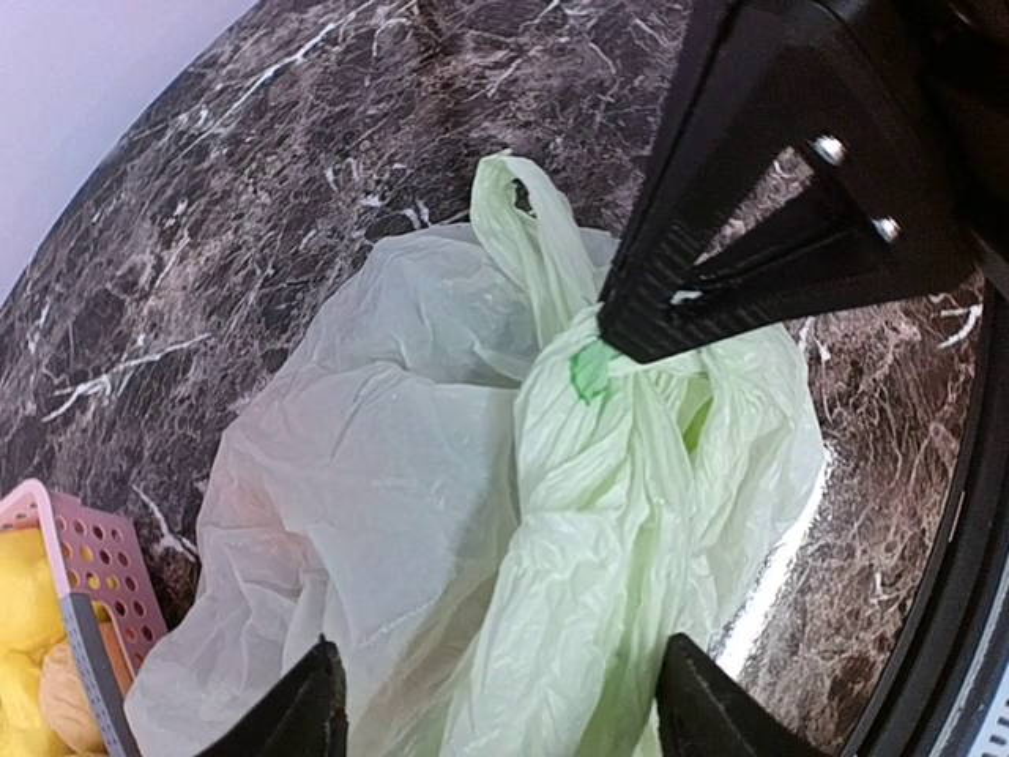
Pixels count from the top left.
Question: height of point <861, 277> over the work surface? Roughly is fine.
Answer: Its height is 7 inches.

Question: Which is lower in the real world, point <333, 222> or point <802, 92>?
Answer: Point <333, 222> is lower.

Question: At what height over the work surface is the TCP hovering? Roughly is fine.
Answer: The drop is 6 inches.

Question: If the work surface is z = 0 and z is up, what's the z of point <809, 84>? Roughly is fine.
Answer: It's 8 inches up.

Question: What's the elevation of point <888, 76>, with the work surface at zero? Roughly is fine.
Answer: Its height is 8 inches.

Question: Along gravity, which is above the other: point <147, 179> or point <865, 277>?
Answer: Point <865, 277> is higher.

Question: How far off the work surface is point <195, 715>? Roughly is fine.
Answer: Its height is 4 inches.

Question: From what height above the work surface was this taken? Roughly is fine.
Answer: It's 10 inches up.

